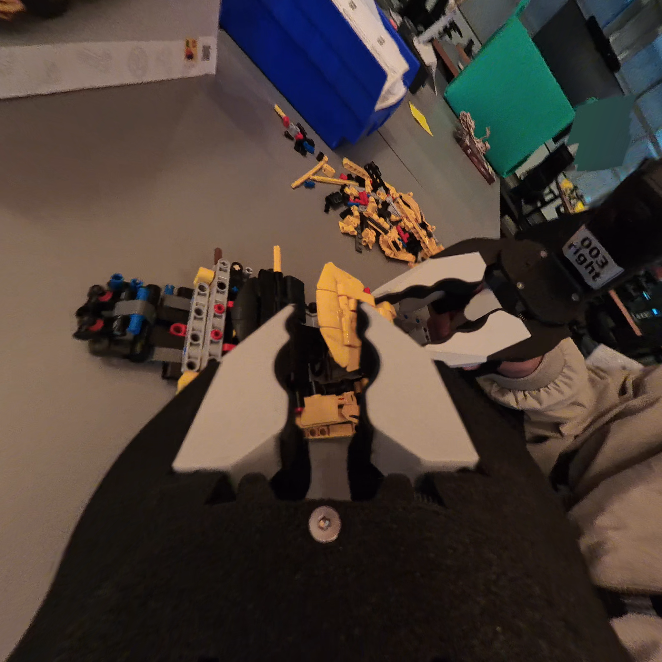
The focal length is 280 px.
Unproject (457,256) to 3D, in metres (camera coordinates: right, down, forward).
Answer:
(0.095, -0.056, 0.208)

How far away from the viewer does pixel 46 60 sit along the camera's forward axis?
0.166 meters

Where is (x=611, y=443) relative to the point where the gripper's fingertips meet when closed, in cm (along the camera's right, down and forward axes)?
(27.9, 12.6, 12.4)

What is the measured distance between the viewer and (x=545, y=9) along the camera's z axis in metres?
4.489

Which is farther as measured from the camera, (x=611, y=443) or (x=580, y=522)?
(x=611, y=443)

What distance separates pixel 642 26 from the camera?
3.996m

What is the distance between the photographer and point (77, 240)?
15.6 cm

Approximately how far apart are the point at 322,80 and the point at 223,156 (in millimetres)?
171

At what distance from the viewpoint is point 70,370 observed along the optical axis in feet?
0.437

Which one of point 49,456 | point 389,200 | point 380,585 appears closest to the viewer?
point 380,585

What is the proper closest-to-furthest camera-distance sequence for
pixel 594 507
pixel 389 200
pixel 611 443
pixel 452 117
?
pixel 594 507 → pixel 611 443 → pixel 389 200 → pixel 452 117

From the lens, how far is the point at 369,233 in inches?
12.53

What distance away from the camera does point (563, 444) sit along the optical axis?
314 mm

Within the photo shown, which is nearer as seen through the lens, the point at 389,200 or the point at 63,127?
the point at 63,127

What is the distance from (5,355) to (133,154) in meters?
0.154

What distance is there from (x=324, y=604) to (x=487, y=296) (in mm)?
230

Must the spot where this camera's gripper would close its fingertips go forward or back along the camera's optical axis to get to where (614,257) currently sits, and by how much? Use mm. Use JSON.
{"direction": "forward", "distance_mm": 21}

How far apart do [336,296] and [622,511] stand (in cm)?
31.4

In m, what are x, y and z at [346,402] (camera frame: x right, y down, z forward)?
(0.009, 0.043, 0.166)

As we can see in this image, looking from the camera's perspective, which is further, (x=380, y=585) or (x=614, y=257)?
(x=614, y=257)

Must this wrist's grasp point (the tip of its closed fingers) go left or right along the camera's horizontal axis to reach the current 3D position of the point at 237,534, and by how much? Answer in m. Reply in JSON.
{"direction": "left", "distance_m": 0.016}

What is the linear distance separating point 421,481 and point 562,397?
0.307m

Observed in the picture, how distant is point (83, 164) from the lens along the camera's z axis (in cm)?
17.4

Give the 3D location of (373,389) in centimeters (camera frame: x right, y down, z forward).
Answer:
(1.3, 1.7, 8.3)

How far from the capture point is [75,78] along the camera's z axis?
18.5 centimetres

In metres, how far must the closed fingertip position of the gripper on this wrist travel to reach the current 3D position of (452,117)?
1.221

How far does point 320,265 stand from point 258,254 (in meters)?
0.064
